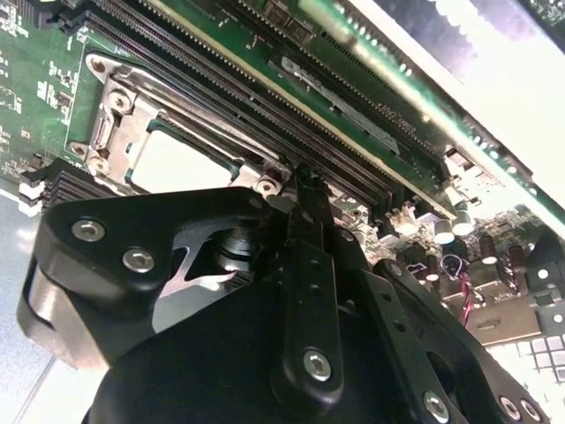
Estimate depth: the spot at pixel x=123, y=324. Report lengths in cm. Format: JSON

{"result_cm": 6.8}

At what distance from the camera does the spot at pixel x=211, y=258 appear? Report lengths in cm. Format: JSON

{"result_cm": 10.8}

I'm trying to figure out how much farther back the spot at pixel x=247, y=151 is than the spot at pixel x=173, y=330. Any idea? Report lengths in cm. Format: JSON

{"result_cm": 8.5}

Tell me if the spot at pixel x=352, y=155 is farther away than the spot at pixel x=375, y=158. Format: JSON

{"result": true}

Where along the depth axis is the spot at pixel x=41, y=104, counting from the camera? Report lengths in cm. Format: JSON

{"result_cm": 15.4}

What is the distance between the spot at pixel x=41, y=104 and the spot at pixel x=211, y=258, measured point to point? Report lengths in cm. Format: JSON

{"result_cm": 11.4}

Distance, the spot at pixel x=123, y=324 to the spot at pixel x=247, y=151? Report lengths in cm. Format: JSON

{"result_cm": 9.6}

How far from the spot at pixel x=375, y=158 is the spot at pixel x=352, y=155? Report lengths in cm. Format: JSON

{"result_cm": 4.1}

